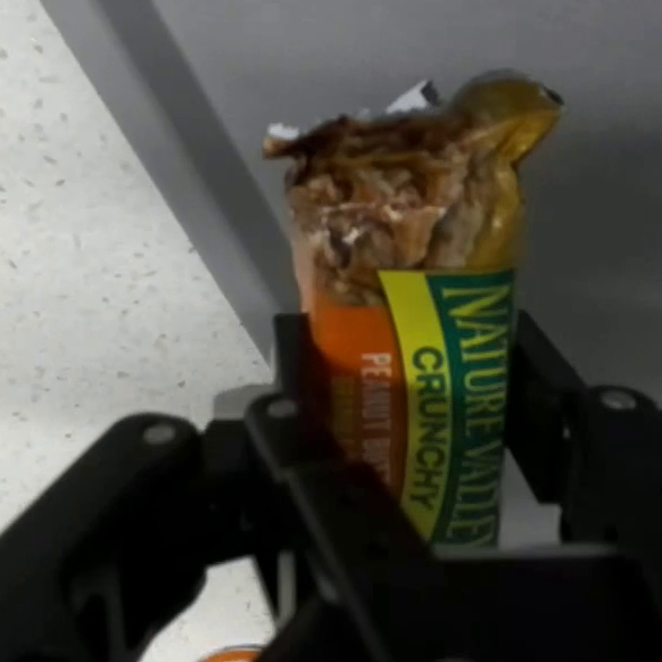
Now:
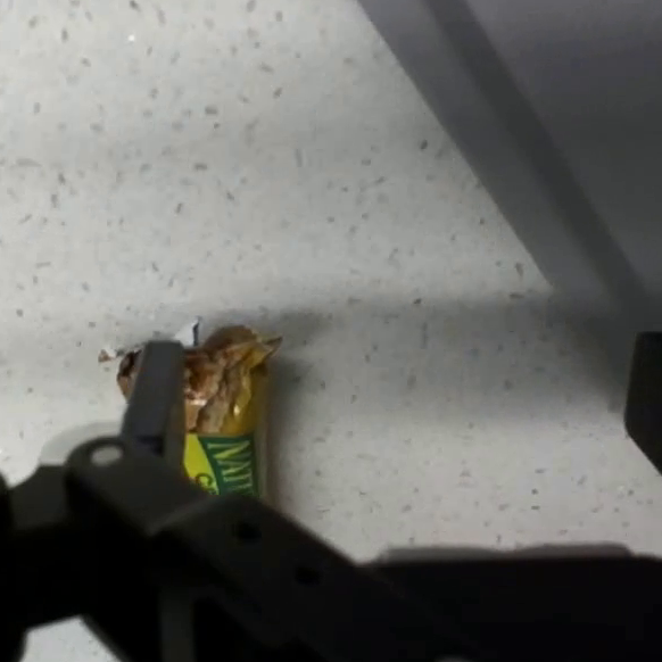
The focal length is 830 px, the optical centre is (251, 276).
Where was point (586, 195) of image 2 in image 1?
hidden
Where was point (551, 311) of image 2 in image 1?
hidden
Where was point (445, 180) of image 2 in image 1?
[209, 282]
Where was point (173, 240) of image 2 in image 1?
out of view
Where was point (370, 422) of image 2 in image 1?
hidden
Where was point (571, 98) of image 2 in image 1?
hidden
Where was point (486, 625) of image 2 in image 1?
on the gripper
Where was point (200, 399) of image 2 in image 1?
out of view
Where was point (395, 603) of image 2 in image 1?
on the gripper
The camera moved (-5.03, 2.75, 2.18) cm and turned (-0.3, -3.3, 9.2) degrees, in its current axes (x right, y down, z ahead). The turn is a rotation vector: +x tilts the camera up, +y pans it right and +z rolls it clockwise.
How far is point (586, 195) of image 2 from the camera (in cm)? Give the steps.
Match in image 1: hidden, so can't triangulate
Depth by eye ~ 22.4 cm
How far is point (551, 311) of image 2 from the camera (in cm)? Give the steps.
Match in image 1: hidden, so can't triangulate
Depth by eye ~ 24.5 cm
